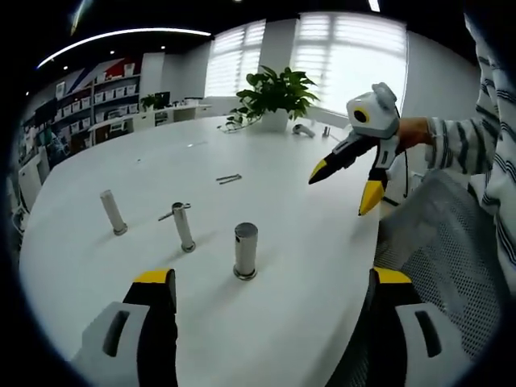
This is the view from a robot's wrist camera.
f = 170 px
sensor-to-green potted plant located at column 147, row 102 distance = 213.8 centimeters.
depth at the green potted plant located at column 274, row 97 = 72.0 centimeters.
